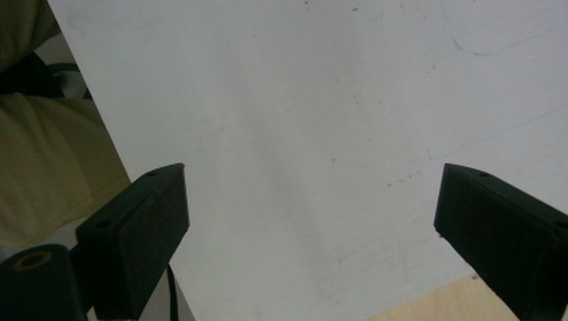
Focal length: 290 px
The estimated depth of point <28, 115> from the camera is 12.8 in.
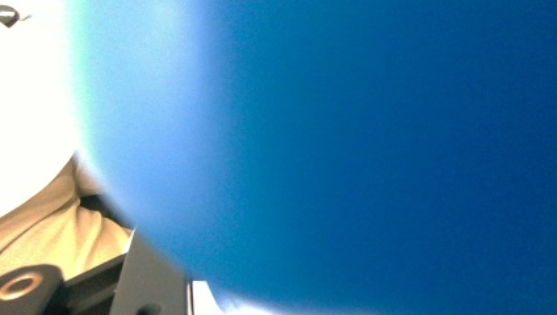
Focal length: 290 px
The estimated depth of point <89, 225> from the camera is 12.6 in.
